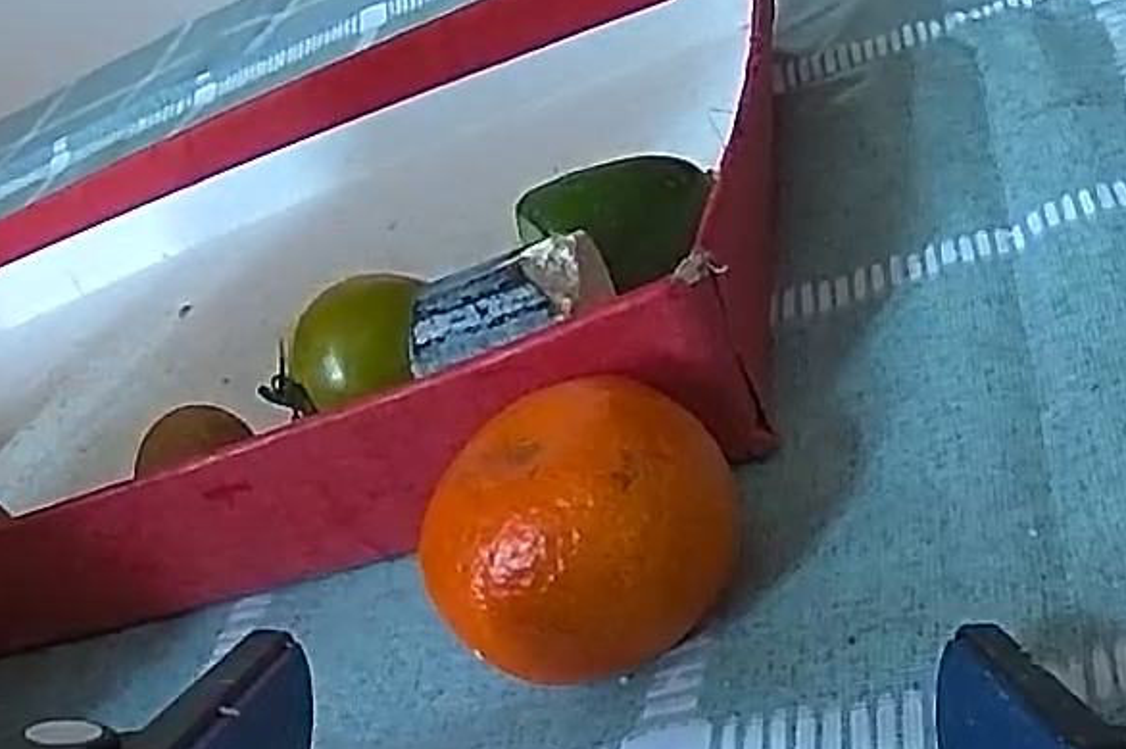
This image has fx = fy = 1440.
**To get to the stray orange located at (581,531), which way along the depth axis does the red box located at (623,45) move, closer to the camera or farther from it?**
Closer.

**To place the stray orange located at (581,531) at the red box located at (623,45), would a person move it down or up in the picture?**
Up.

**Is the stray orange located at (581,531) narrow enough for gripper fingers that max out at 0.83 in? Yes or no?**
No.

